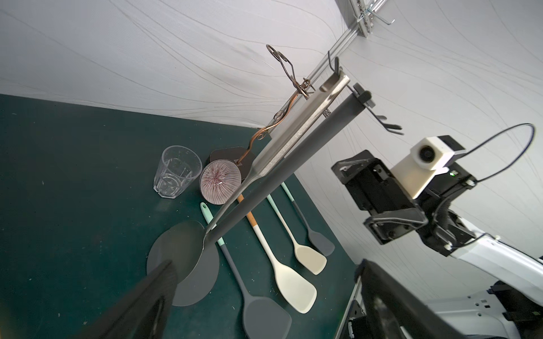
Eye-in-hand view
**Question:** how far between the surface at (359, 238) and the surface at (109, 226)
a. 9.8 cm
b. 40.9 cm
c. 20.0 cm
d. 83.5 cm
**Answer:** d.

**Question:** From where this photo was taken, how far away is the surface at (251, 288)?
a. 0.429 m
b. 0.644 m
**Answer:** a.

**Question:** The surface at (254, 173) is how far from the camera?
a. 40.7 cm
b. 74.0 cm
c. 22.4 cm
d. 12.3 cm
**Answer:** c.

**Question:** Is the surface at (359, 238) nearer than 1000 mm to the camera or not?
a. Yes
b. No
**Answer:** a.

